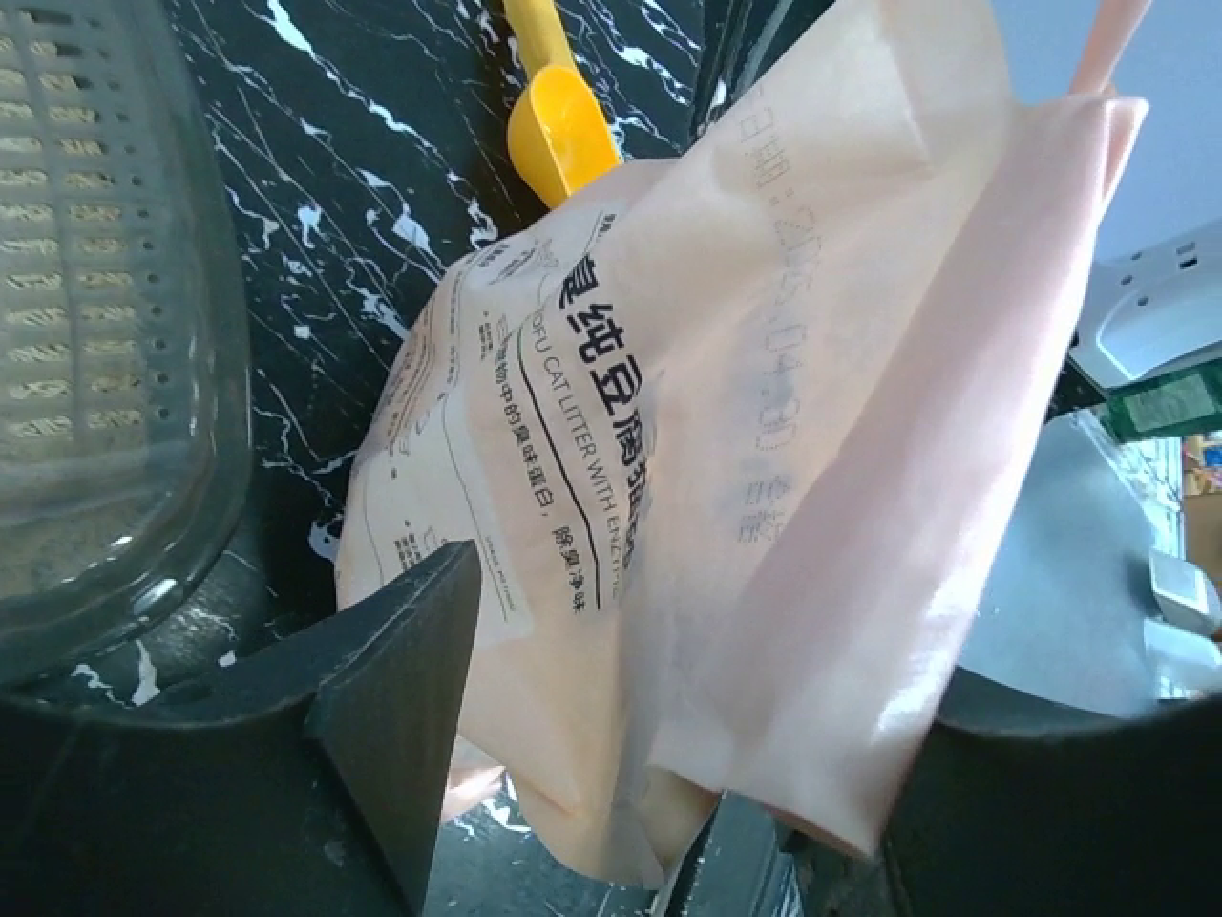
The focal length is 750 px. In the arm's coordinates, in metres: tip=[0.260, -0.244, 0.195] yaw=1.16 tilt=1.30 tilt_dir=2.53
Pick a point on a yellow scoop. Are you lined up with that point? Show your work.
Yellow scoop: at (548, 138)
Spot straight below the gripper: (508, 592)
Error right in the image ≈ 0.053 m
Error up in the image ≈ 0.243 m
Image right, in the arm's axes = (cos(yaw), sin(yaw)) = (cos(1.16), sin(1.16)) = (0.399, 0.917)
Image up, in the arm's axes = (-sin(yaw), cos(yaw)) = (-0.917, 0.399)
Move = error right × image right + error up × image up = 0.053 × (0.399, 0.917) + 0.243 × (-0.917, 0.399) = (-0.202, 0.146) m
Target = tip + move = (0.260, -0.244) + (-0.202, 0.146) = (0.058, -0.098) m
Distance to move = √((-0.202)² + 0.146²) = 0.249 m
Lined up (within 0.02 m)? 0.249 ≥ 0.02, so no
